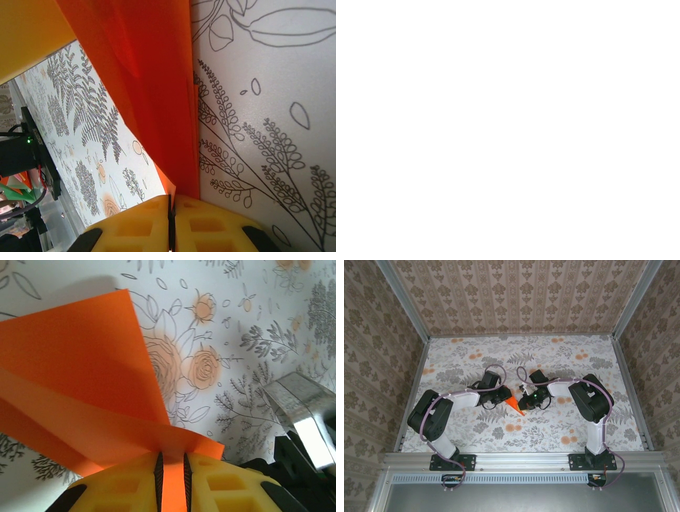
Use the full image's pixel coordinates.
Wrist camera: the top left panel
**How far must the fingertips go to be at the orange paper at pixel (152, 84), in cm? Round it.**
Roughly 5cm.

